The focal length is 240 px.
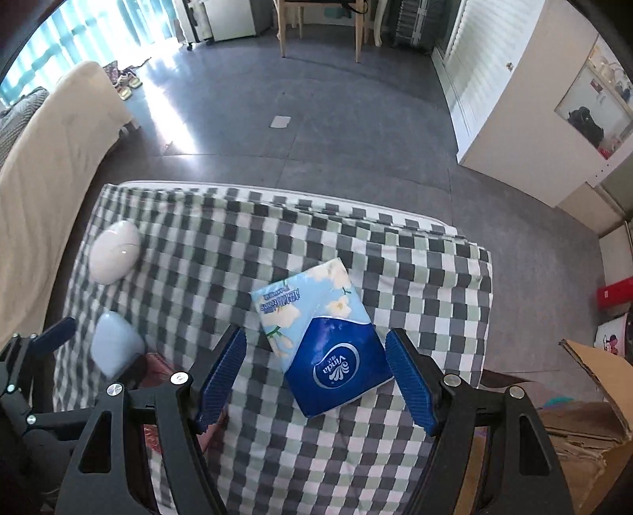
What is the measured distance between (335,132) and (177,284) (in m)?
0.88

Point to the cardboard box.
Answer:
[597,377]

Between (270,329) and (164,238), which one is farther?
(164,238)

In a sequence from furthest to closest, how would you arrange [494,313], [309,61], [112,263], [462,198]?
1. [309,61]
2. [462,198]
3. [494,313]
4. [112,263]

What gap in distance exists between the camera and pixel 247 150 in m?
0.82

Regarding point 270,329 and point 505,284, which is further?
point 505,284

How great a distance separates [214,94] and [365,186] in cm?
97.8

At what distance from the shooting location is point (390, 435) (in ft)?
0.37

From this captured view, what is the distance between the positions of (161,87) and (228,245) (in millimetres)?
1853

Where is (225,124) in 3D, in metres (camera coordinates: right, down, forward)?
(-0.397, -0.613, 0.881)

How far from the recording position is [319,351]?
0.370 ft

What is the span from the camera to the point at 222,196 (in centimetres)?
15.5

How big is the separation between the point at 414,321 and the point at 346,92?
1.16 meters

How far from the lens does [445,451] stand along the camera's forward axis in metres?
0.04

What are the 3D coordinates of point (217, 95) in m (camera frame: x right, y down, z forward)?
(-0.516, -0.885, 0.965)

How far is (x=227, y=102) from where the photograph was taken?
3.070ft

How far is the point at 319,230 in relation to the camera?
0.15m

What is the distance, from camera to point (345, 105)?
889 mm
